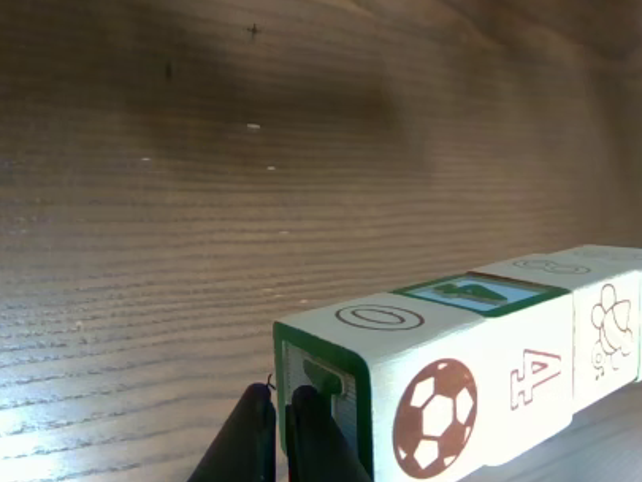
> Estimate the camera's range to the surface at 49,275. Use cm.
about 15.6 centimeters
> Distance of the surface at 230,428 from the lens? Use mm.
about 74 millimeters
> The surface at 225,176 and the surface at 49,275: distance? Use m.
about 0.070 meters
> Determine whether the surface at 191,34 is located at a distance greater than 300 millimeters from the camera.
no
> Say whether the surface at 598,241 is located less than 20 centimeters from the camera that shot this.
no
